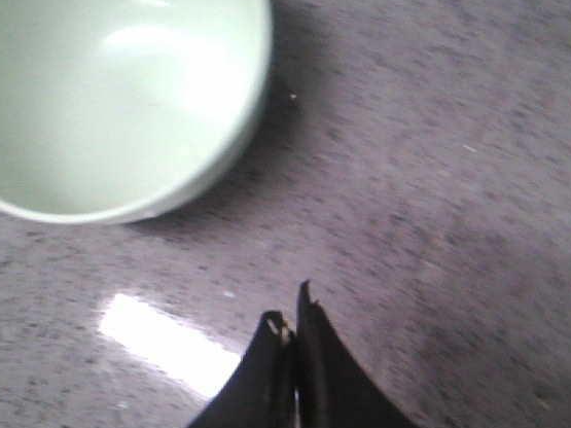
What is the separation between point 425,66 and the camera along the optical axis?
0.734ft

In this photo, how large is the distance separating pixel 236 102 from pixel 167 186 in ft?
0.261

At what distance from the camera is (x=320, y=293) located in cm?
20.7

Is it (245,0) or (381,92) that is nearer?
(245,0)

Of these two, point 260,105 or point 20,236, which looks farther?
point 20,236

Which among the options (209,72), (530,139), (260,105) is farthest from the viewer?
(209,72)

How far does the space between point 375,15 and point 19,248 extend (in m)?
0.194

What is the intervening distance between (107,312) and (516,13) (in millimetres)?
220

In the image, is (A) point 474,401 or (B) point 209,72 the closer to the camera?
(A) point 474,401

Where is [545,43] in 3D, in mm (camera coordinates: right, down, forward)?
(111, -73, 218)

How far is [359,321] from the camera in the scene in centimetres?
20.2

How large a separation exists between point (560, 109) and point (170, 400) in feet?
0.651

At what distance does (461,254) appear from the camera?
20.2cm

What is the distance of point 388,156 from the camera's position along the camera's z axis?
0.710 ft

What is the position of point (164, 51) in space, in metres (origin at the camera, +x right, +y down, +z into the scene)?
(-0.057, -0.076, 0.239)

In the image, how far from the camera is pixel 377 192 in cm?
21.3

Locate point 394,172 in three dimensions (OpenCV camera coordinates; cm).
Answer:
(4.6, -1.8, 21.4)

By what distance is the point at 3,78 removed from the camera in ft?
0.681

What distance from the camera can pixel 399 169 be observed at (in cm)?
21.4

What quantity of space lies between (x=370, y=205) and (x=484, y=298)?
57 mm

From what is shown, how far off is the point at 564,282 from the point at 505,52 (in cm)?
9.9

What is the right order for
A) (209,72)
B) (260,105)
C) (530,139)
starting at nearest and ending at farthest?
(260,105), (530,139), (209,72)

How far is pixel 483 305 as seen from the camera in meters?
0.196
